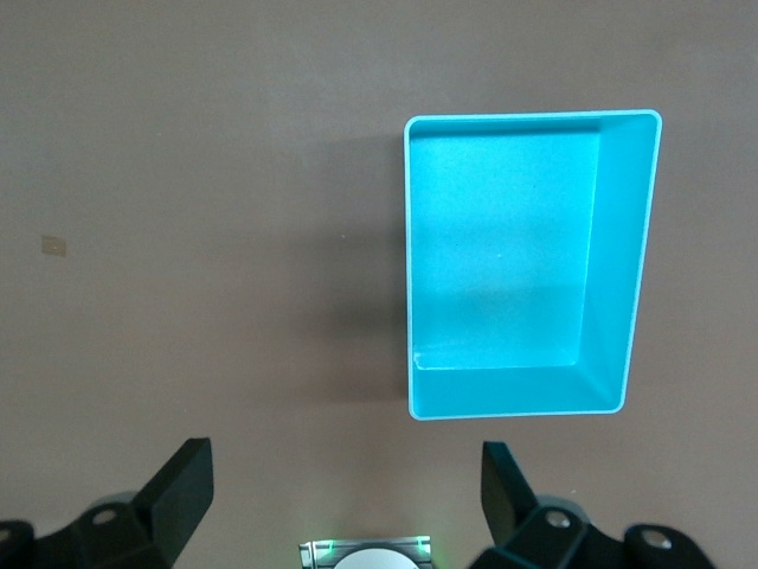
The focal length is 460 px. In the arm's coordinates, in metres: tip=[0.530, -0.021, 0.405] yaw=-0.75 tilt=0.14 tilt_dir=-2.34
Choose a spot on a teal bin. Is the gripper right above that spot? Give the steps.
Teal bin: pixel (527, 206)
Going straight down, the gripper lands at: (370, 251)
Error right in the picture: about 0.187 m
Error up in the picture: about 0.051 m
Picture right, in the arm's axes = (cos(yaw), sin(yaw)) = (cos(-0.75), sin(-0.75)) = (0.732, -0.682)
Picture up, in the arm's axes = (-sin(yaw), cos(yaw)) = (0.682, 0.732)
Move = error right * picture right + error up * picture up = 0.187 * (0.732, -0.682) + 0.051 * (0.682, 0.732) = (0.172, -0.090) m
Goal = tip + move = (0.530, -0.021) + (0.172, -0.090) = (0.702, -0.111) m
Distance to move = sqrt(0.172^2 + (-0.090)^2) = 0.194 m
Lined up (within 0.02 m)? 0.194 >= 0.02, so no
